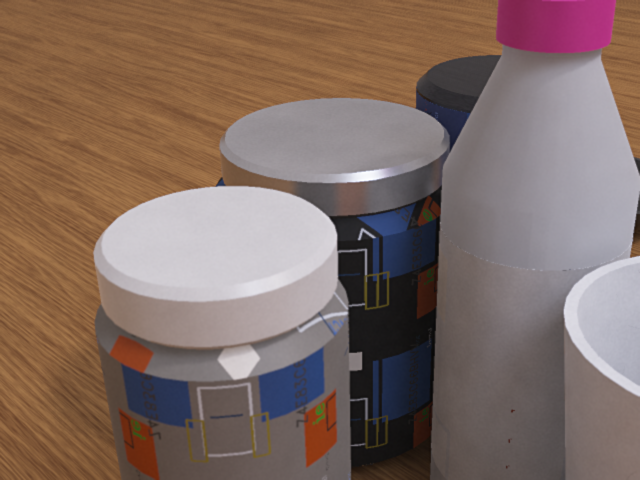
> From where this photo was taken, how far away is the spot at (x=346, y=173)?
[a] 14.7 centimeters
[b] 25.8 centimeters
[c] 45.2 centimeters
b
> Estimate the camera's range to the jar at pixel (x=225, y=338).
[a] 17.6 centimeters
[b] 9.0 centimeters
a
> Who's farther from the camera here, the spot at (x=386, y=265) or the spot at (x=260, y=199)?
[a] the spot at (x=386, y=265)
[b] the spot at (x=260, y=199)
a
